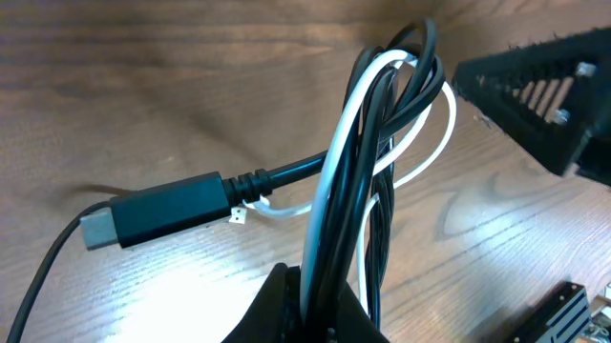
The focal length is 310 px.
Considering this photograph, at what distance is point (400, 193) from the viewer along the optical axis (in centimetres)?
31.5

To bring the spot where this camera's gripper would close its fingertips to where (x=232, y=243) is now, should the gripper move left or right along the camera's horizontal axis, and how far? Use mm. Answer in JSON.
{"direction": "left", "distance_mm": 58}

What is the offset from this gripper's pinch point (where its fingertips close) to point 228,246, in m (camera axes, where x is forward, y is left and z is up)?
(0.146, 0.061, -0.024)

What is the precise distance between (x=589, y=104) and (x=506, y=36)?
12.72 inches

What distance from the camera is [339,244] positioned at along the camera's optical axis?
77 millimetres

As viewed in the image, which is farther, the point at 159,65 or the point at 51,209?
the point at 159,65

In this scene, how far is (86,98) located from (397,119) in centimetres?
20.4

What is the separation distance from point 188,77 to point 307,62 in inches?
3.96

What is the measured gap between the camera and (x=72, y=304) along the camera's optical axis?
199 mm

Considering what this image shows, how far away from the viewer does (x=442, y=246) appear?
0.342 meters

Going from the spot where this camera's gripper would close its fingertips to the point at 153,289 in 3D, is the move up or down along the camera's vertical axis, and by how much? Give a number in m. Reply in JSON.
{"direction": "down", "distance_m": 0.050}

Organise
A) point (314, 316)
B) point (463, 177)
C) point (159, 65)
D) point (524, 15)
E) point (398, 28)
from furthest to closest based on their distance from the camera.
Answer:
1. point (524, 15)
2. point (463, 177)
3. point (398, 28)
4. point (159, 65)
5. point (314, 316)

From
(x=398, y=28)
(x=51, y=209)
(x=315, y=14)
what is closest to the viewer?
(x=51, y=209)

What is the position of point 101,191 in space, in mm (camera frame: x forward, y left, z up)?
(205, 137, -13)

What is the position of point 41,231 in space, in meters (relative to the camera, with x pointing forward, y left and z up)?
(0.191, 0.166, -0.037)

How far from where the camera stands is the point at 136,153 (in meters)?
0.213

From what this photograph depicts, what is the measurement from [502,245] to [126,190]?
417mm

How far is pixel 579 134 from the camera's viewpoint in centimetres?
12.9

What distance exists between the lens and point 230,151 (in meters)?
0.241

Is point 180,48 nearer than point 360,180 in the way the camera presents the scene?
No

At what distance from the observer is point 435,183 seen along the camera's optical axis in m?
0.336

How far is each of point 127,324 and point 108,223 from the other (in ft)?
0.475

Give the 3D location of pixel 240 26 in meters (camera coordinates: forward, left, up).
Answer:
(0.243, 0.053, 0.115)

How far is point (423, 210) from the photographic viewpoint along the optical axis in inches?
12.94

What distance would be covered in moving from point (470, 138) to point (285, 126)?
230 mm

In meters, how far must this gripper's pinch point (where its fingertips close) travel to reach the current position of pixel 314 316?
0.022

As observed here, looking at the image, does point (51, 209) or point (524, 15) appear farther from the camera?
point (524, 15)
